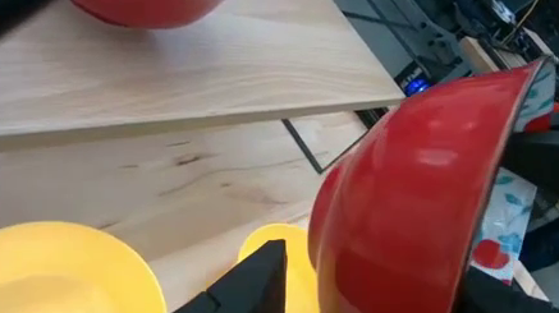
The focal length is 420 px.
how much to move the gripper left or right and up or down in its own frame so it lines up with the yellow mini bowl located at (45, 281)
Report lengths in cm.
17.8 cm left; 8.9 cm down.
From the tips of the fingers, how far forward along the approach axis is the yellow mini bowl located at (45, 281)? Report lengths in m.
Approx. 0.126 m.
